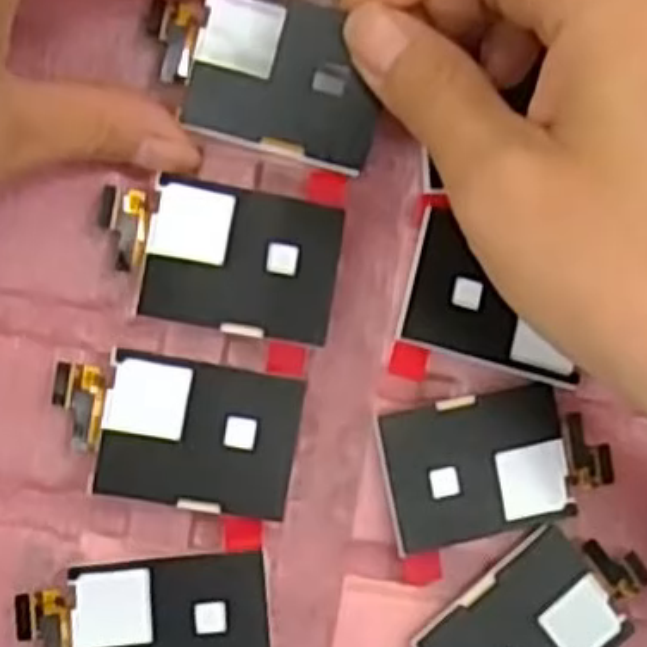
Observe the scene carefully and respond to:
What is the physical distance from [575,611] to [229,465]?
0.095 m

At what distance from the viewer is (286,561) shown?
0.262m

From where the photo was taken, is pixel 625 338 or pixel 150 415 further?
pixel 150 415

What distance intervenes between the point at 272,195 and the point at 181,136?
2.7cm

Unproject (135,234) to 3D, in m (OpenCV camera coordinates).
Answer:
(-0.045, -0.021, 0.252)

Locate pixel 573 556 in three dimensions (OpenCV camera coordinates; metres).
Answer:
(0.063, 0.059, 0.270)

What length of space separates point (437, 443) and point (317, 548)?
4.0 centimetres

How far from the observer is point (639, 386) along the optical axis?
0.676 ft

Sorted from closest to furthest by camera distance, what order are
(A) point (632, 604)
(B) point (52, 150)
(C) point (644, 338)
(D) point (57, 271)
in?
(C) point (644, 338) < (B) point (52, 150) < (D) point (57, 271) < (A) point (632, 604)

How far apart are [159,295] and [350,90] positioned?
0.066 metres

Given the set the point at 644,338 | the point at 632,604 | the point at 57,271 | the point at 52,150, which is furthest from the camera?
the point at 632,604

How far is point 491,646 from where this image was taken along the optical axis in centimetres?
26.4

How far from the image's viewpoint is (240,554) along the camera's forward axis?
0.827ft

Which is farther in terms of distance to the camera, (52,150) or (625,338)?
(52,150)

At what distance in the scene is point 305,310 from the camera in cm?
25.7

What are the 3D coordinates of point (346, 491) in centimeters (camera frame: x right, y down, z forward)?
(0.6, 4.2, 26.5)

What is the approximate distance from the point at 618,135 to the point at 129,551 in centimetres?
14.5

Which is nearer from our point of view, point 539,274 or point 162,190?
point 539,274

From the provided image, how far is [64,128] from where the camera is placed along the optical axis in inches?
9.11

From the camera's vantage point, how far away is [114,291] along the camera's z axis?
0.254m

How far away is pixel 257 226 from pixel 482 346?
63mm

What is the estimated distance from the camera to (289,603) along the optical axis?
0.262m

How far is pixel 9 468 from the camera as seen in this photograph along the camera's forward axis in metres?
0.250
